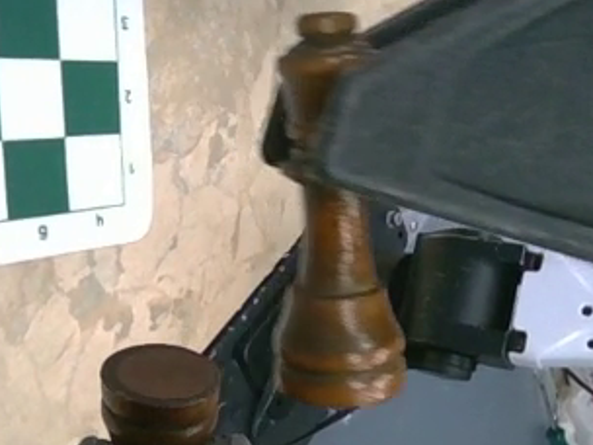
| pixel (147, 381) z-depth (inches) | 5 |
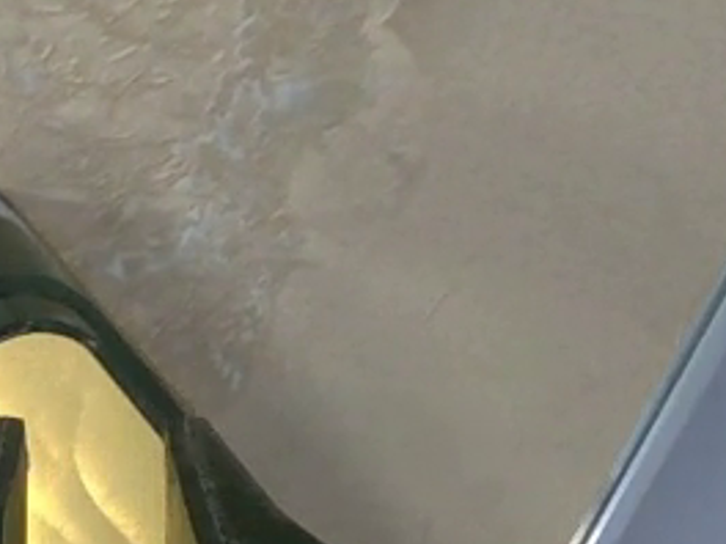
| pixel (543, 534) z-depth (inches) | 12 |
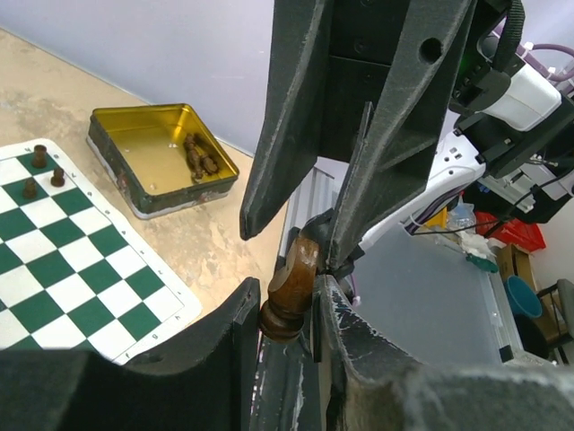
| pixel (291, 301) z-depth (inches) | 5 |
